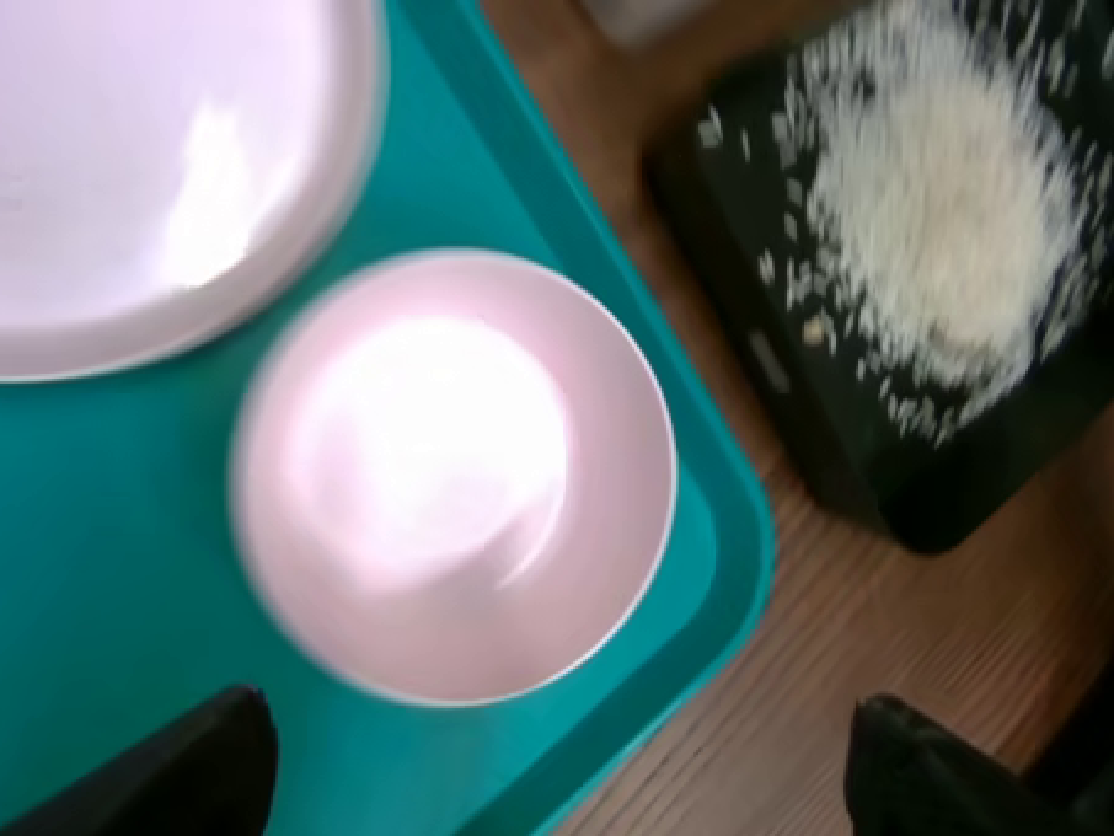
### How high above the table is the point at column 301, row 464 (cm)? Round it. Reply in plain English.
Its height is 3 centimetres.

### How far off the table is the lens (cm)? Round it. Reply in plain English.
The camera is at 25 centimetres.

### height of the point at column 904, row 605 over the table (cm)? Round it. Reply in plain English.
Its height is 0 centimetres.

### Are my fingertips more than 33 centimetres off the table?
Nope.

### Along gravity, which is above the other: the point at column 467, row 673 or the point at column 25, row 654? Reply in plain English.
It's the point at column 467, row 673.

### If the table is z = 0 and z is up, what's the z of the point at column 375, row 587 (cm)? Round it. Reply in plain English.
It's 2 centimetres up.

